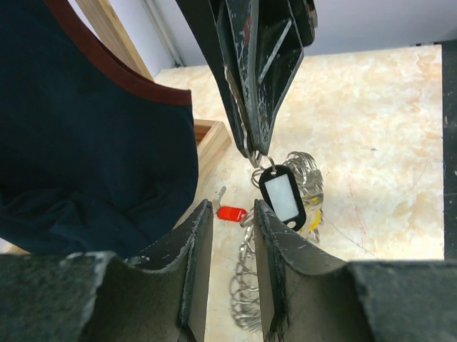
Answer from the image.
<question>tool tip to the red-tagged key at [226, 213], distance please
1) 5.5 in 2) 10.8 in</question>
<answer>2</answer>
